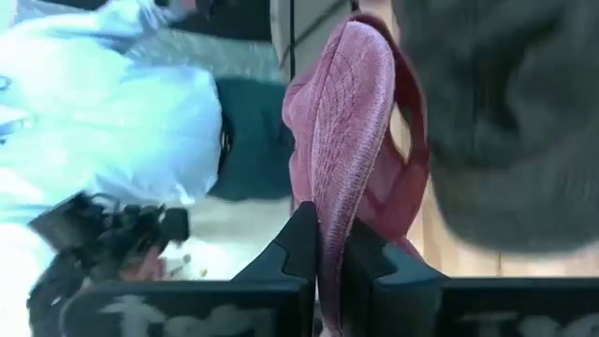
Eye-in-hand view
* **pixel (24,100) depth:** 0.590 meters
* **pixel (90,119) observed depth:** 0.655 meters
* **measured depth of pixel (339,263):** 0.082 meters
* **pixel (102,65) z distance from camera:** 0.654 meters
